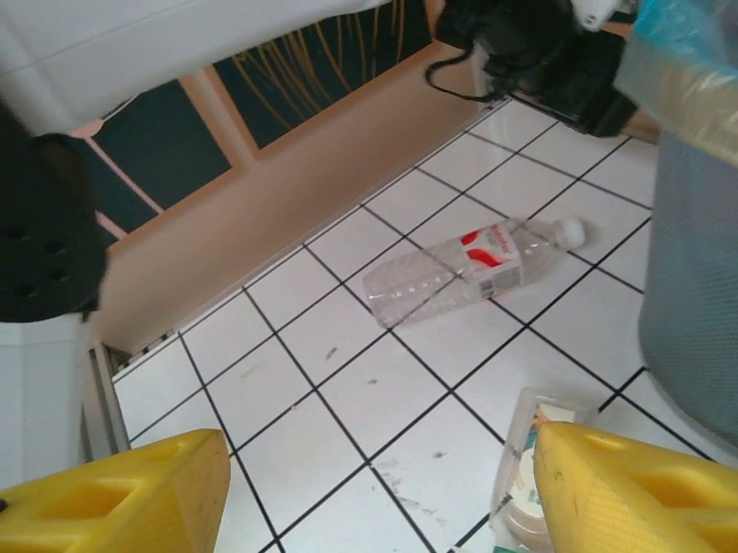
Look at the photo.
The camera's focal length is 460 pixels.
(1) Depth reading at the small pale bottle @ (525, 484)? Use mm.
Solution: 305 millimetres, roughly.
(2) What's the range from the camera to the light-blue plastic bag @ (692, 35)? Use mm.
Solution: 190 millimetres, roughly.
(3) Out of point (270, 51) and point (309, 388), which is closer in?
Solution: Point (309, 388) is the nearer one.
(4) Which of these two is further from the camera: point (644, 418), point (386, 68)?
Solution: Point (386, 68) is farther.
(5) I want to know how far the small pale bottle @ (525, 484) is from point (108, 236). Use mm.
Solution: Straight line: 531 millimetres.
